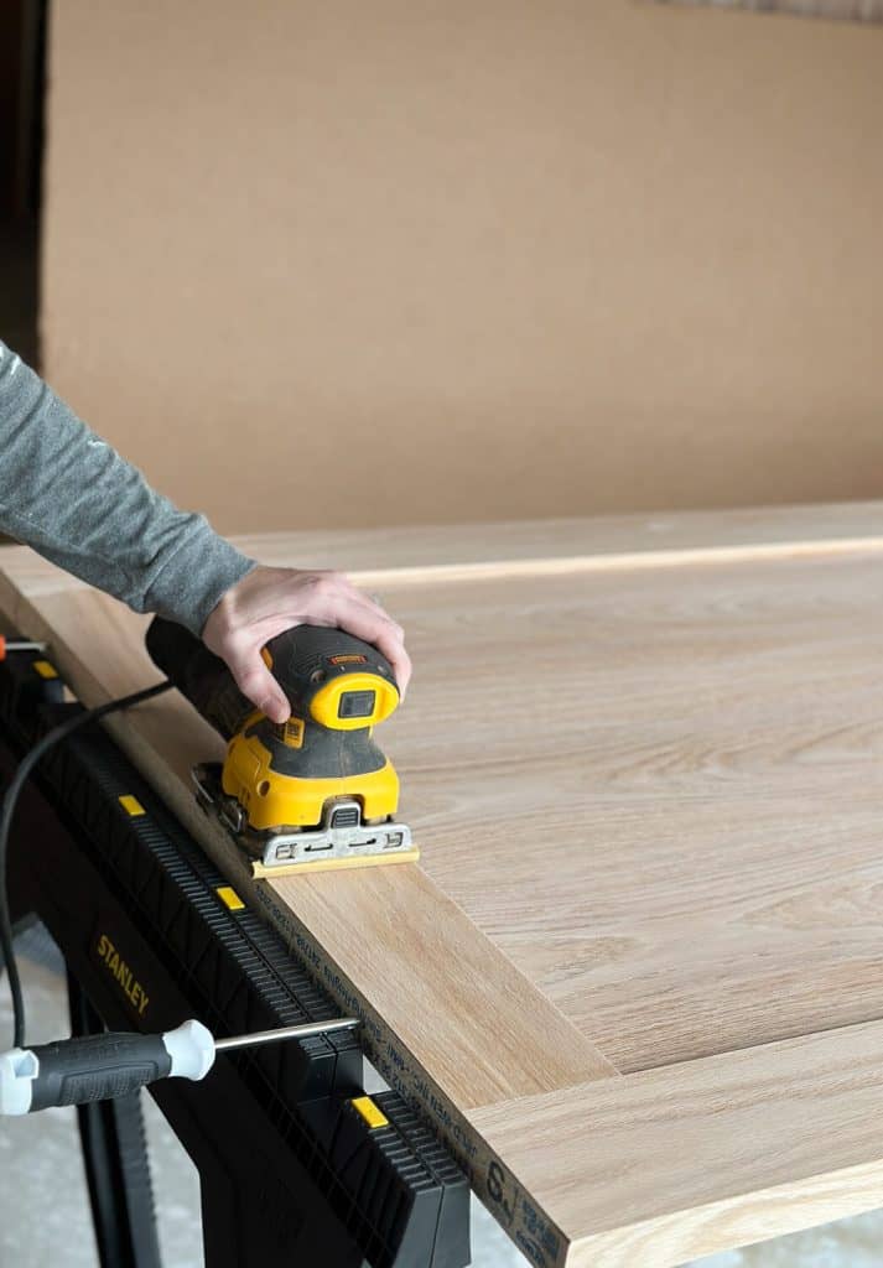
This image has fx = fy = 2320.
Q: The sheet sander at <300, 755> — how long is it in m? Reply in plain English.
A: End to end, the sheet sander at <300, 755> spans about 0.21 metres.
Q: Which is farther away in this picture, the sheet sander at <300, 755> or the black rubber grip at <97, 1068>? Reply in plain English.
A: Between the sheet sander at <300, 755> and the black rubber grip at <97, 1068>, the more distant from the lens is the sheet sander.
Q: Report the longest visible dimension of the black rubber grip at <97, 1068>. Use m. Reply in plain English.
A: The span of the black rubber grip at <97, 1068> along its longest direction is 0.08 metres.
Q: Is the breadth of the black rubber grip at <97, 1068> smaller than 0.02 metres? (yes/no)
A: no
